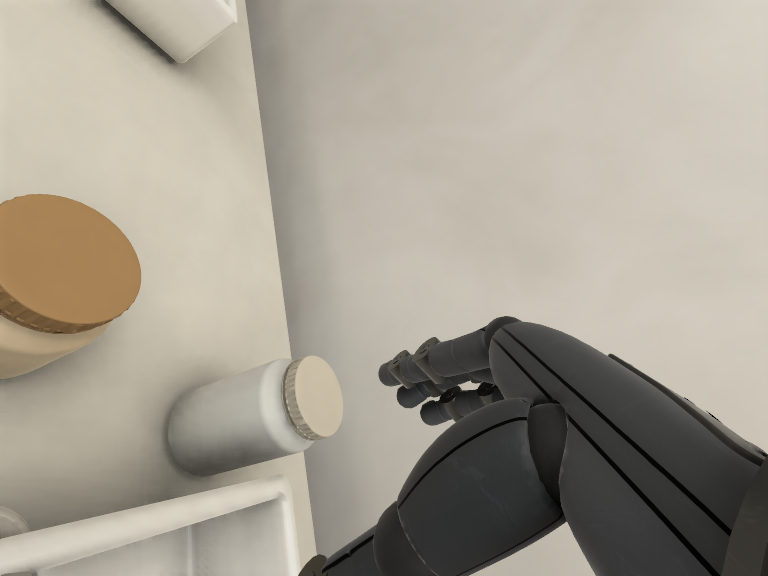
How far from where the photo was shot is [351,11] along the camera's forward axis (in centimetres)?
80.6

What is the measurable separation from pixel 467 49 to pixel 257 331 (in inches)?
22.44

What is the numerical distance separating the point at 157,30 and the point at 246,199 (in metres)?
0.212

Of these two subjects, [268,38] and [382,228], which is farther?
[268,38]

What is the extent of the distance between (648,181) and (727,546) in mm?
542

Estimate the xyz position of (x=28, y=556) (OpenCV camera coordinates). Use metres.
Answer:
(-0.129, 0.097, 0.140)

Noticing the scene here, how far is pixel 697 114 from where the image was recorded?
0.473 meters

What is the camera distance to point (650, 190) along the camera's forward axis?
0.473 meters

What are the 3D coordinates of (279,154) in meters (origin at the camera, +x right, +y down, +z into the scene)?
(-0.212, -0.271, 0.784)

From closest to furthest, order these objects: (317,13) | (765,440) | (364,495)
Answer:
(765,440) < (364,495) < (317,13)

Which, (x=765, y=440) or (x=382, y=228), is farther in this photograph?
(x=382, y=228)

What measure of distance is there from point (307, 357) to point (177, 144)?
325mm

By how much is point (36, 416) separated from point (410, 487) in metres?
0.282

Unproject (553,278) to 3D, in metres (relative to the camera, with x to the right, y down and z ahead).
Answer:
(0.216, -0.012, 0.494)

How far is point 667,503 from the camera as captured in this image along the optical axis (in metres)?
0.051

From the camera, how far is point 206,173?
0.484 meters

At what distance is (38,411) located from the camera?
0.248 metres

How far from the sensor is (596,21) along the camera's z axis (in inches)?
22.15

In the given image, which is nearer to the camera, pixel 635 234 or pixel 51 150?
pixel 51 150

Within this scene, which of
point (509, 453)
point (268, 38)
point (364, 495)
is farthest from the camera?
point (268, 38)

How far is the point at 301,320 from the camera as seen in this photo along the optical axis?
648mm

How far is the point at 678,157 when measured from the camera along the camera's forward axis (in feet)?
1.539

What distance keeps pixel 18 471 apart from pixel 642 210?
2.027ft
